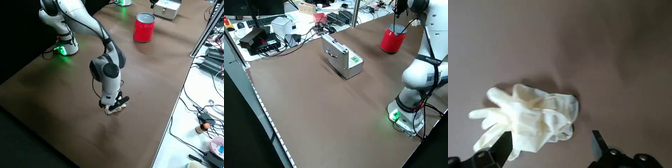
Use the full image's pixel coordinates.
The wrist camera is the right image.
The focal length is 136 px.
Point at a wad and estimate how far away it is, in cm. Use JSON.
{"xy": [529, 119], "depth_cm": 19.0}
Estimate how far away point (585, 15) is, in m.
0.196
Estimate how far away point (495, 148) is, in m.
0.107
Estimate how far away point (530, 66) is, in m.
0.213
